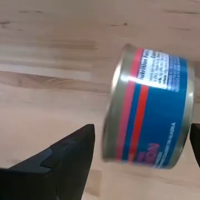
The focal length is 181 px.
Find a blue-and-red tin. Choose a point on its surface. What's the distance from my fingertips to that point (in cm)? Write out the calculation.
Where the fingertips would meet: at (145, 130), depth: about 10.9 cm
Blue-and-red tin: at (148, 105), depth: about 9.1 cm
Ahead = object depth - fingertip depth = 9.1 - 10.9 = -1.8 cm
Right of the fingertips: about 0.0 cm
Down from the fingertips: about -1.6 cm
Straight-line distance = sqrt(ahead^2 + right^2 + down^2) = sqrt((-1.8)^2 + 0.0^2 + (-1.6)^2) = 2.4 cm
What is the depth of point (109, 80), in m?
0.178
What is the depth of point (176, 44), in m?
0.162
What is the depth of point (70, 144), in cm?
7.7
